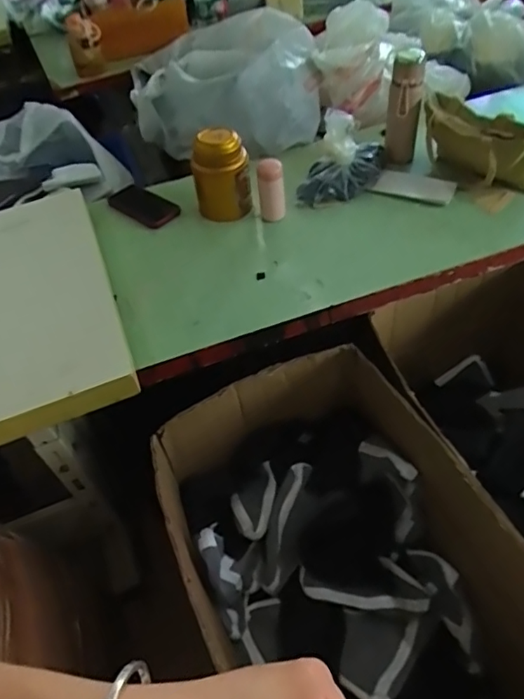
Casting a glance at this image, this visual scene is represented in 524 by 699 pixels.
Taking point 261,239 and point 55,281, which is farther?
point 261,239

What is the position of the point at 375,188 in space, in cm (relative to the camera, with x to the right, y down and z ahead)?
(24.1, -34.2, 111.1)

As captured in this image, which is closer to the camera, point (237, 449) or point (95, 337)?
point (95, 337)

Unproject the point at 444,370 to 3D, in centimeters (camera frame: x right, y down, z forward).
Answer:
(48.2, 5.6, 139.5)

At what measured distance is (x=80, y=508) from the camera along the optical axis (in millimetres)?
1176

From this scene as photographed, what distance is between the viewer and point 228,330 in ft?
3.03

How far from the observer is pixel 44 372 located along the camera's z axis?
2.837ft

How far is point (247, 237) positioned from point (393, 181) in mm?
349

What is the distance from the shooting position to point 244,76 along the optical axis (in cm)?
117.8

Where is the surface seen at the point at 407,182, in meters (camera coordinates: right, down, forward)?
(0.313, -0.361, 1.128)

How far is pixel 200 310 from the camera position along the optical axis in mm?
954

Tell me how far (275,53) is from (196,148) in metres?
0.37

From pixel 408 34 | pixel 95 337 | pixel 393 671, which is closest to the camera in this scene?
pixel 95 337

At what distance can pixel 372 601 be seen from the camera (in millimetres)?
1076

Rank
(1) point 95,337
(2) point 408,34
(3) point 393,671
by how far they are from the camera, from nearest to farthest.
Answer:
(1) point 95,337
(3) point 393,671
(2) point 408,34

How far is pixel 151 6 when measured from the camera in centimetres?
156.0

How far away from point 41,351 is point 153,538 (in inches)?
25.84

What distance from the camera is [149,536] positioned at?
4.329 feet

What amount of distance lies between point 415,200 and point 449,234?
114 millimetres

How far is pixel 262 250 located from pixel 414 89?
446mm

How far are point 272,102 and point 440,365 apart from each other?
77.1 centimetres

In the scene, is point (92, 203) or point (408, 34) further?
point (408, 34)

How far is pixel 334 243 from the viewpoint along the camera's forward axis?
1.02 meters
